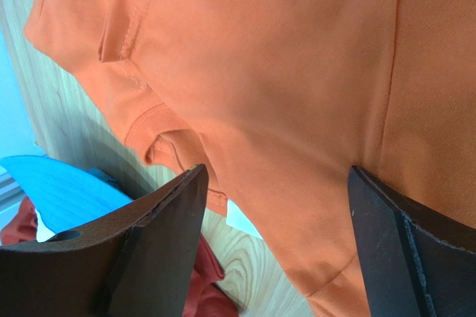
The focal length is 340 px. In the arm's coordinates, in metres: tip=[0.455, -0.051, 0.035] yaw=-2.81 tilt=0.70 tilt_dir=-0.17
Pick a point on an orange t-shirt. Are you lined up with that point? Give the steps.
Orange t-shirt: pixel (294, 61)
Going straight down, the gripper lands at: (298, 160)
Error right in the image ≈ -0.006 m
Error up in the image ≈ 0.047 m
Image right, in the arm's axes = (cos(yaw), sin(yaw)) = (cos(-2.81), sin(-2.81)) = (-0.946, -0.326)
Image up, in the arm's axes = (-sin(yaw), cos(yaw)) = (0.326, -0.946)
Move = error right * image right + error up * image up = -0.006 * (-0.946, -0.326) + 0.047 * (0.326, -0.946) = (0.021, -0.043) m
Goal = tip + move = (0.455, -0.051) + (0.021, -0.043) = (0.476, -0.094) m
Distance to move = sqrt(0.021^2 + (-0.043)^2) = 0.048 m
Lined up (within 0.02 m)? 0.048 >= 0.02, so no
